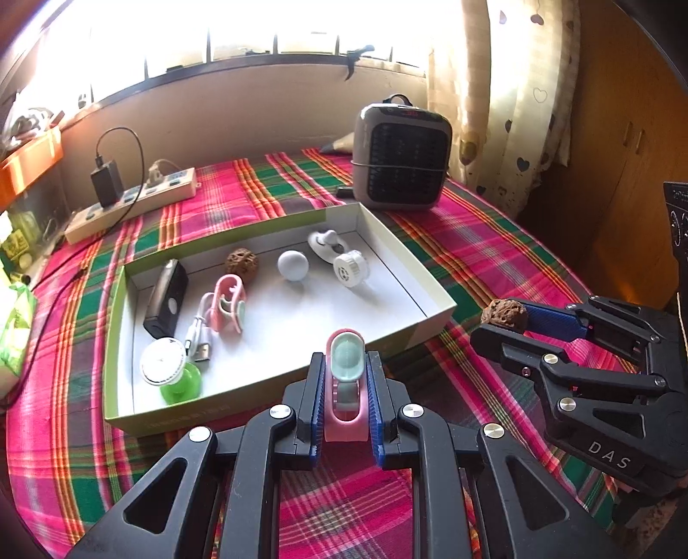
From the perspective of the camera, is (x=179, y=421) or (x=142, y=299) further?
(x=142, y=299)

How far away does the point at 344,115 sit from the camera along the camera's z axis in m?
0.508

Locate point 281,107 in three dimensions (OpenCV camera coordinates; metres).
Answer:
(-0.131, -0.389, 0.447)

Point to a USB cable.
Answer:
[201,339]

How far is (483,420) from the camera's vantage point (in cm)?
14.7

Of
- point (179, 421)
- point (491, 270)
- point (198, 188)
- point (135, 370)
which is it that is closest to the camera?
point (179, 421)

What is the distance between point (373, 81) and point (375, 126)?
390mm

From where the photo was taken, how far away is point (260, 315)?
0.633ft

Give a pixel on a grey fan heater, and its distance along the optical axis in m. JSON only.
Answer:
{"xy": [399, 156], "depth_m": 0.260}

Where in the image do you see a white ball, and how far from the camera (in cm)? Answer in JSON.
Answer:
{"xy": [292, 265], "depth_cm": 20.7}

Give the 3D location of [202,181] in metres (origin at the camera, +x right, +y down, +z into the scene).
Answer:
(-0.234, -0.184, 0.366)

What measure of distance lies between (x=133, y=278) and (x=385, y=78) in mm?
634

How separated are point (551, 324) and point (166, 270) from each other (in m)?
0.273

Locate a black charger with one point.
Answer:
[107, 184]

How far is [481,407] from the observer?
0.505ft

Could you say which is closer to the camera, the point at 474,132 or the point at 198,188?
the point at 198,188

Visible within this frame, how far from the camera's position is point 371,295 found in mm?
215

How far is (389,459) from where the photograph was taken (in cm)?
6.4

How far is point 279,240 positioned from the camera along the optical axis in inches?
9.44

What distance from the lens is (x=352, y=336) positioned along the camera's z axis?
0.367 ft

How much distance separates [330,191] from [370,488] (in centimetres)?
34.0

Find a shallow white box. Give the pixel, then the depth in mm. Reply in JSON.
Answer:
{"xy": [294, 322], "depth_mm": 192}
